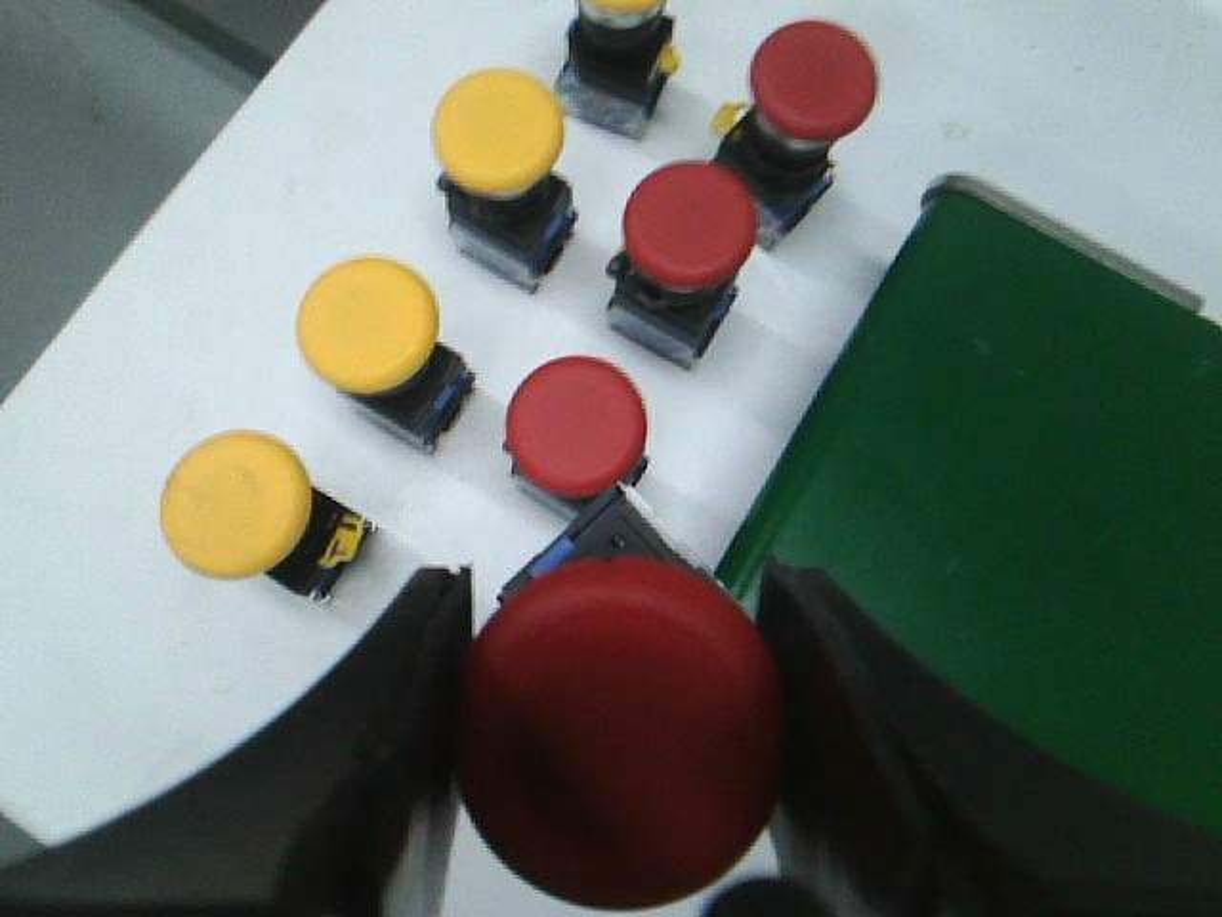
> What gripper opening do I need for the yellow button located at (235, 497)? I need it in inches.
1.5
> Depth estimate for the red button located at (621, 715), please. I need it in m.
0.105
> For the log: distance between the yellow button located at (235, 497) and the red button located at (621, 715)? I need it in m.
0.172
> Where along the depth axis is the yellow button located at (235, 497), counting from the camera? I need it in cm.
24.5
